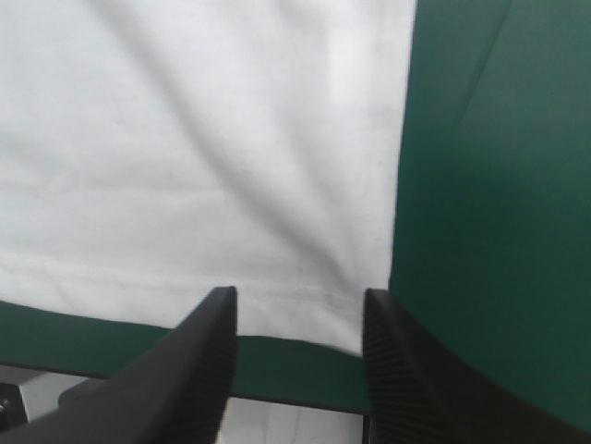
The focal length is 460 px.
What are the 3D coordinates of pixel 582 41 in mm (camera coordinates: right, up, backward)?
(78, 43, -124)

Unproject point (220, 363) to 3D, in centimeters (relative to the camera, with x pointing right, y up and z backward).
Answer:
(-1.7, -3.6, -10.2)

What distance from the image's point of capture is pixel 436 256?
0.507 feet

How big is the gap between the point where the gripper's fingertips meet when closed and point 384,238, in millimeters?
48

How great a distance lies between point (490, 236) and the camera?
149 mm

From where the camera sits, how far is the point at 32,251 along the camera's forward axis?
0.184 meters

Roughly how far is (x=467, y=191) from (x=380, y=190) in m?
0.027

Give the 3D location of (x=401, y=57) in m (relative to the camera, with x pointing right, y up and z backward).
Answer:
(0.031, 0.042, -0.133)

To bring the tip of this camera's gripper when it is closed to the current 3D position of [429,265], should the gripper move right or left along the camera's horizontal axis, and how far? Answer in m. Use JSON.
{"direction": "right", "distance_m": 0.045}

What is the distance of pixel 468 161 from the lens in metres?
0.142

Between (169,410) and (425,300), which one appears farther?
(425,300)

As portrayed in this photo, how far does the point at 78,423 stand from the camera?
6.2 centimetres

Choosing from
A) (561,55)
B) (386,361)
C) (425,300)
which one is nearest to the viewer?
(386,361)

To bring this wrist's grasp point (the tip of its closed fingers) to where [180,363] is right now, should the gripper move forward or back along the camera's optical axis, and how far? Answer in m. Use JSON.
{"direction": "back", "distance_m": 0.041}

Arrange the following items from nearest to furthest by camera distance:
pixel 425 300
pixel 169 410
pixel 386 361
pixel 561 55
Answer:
pixel 169 410 < pixel 386 361 < pixel 561 55 < pixel 425 300

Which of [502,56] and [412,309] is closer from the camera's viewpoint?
[502,56]

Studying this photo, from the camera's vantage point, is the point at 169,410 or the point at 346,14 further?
the point at 346,14

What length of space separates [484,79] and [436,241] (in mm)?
53

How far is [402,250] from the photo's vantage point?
156 mm

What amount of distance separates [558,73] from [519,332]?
86 mm

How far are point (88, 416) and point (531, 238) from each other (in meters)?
0.134

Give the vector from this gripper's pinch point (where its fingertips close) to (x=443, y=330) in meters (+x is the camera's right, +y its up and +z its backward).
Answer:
(0.052, -0.014, -0.041)

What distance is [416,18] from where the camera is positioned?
5.11 inches

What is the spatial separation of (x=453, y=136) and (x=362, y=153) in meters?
0.028

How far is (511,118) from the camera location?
136 millimetres

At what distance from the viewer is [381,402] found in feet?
0.335

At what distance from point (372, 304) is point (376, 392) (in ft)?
0.065
